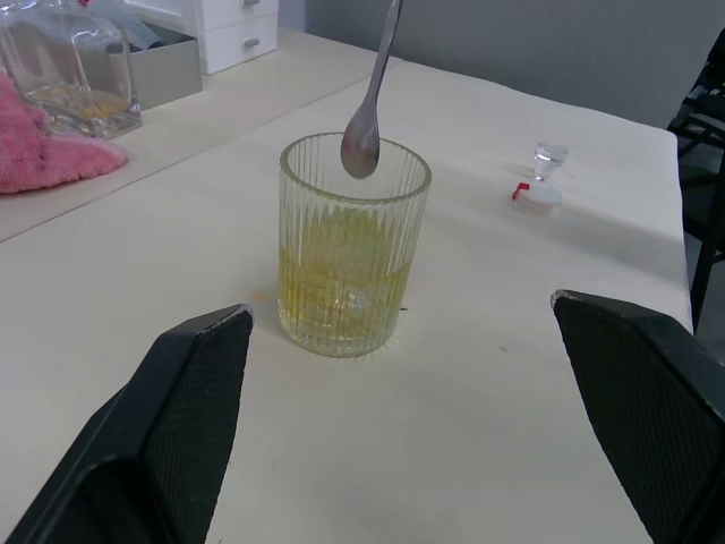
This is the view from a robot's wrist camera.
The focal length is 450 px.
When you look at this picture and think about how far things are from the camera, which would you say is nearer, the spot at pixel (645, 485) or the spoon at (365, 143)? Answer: Closer: the spot at pixel (645, 485)
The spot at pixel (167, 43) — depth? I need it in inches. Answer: Estimated at 18.7 in.
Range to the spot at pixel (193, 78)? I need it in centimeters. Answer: It's 47.2 cm away.
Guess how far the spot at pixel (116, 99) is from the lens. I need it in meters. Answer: 0.371 m, roughly.
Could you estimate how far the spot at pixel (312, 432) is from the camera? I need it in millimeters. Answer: It's 195 mm away.
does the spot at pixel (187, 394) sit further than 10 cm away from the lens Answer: Nope.
